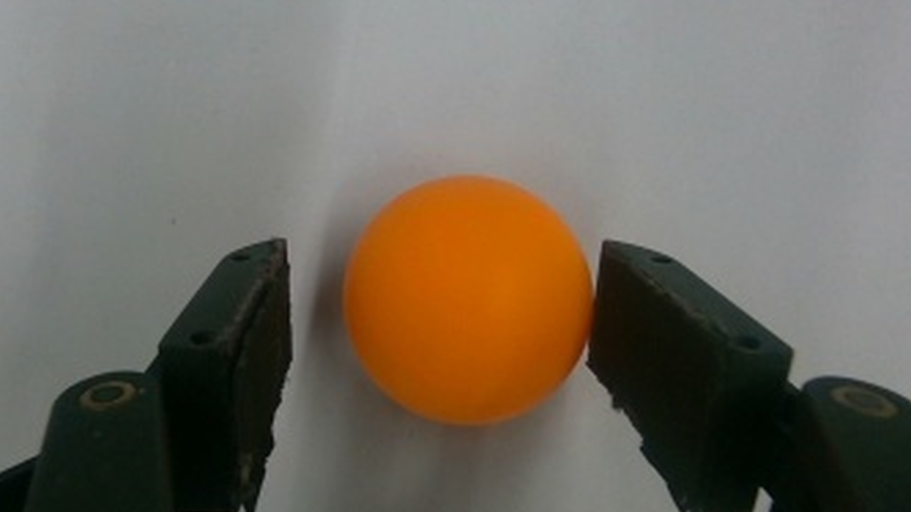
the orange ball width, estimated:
0.04 m
